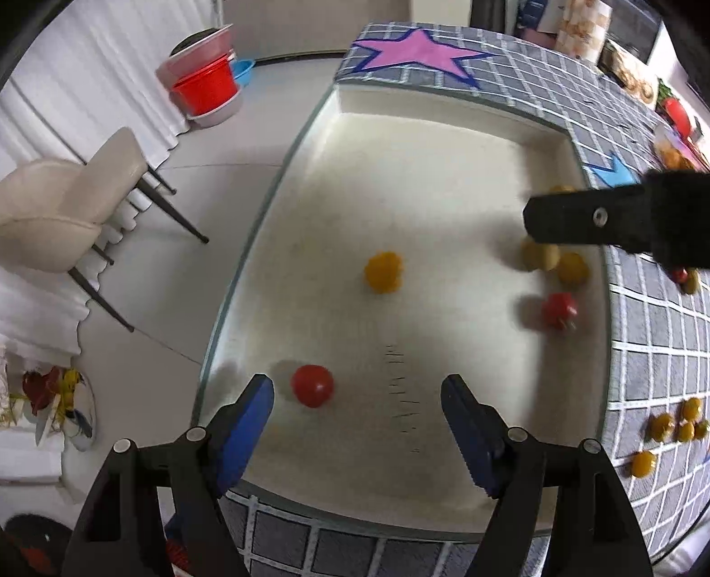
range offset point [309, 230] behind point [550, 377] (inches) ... 2
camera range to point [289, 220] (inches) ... 7
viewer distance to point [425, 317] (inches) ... 6
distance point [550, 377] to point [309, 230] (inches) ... 7
